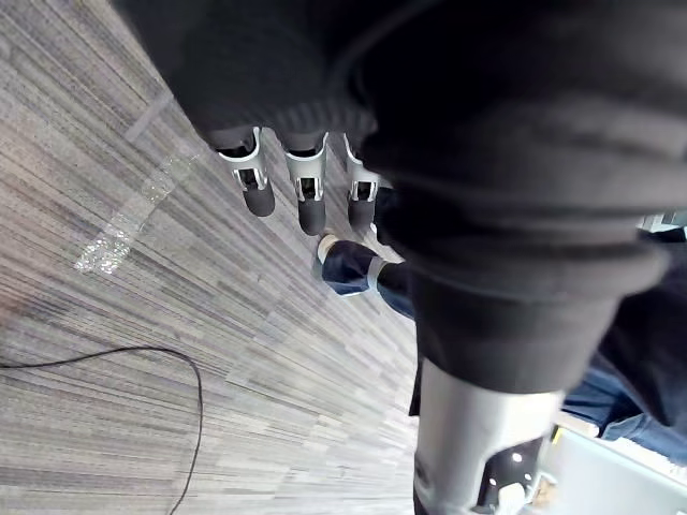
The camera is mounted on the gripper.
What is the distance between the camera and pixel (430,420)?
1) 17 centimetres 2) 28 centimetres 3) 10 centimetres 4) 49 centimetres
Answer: 3
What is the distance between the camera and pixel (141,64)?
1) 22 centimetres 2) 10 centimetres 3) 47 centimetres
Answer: 3
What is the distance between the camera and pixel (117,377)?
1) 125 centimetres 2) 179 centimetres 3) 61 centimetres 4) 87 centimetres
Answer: 3
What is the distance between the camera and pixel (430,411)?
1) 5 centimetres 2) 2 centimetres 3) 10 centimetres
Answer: 3
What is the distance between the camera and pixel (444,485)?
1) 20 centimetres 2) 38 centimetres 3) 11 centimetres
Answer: 3
